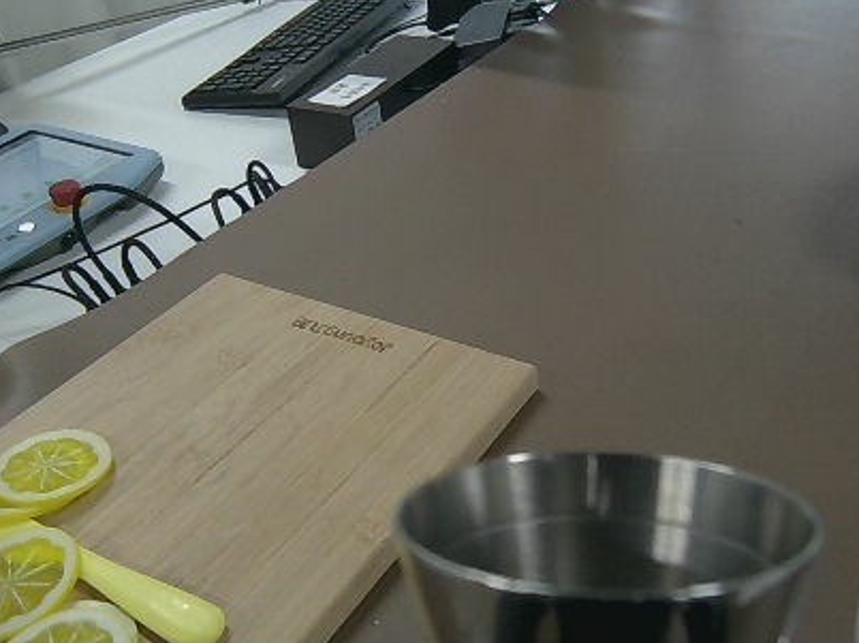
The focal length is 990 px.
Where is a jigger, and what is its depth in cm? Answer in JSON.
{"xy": [607, 594], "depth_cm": 16.7}
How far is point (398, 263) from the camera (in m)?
0.68
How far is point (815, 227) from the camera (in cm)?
68.8
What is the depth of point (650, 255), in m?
0.67
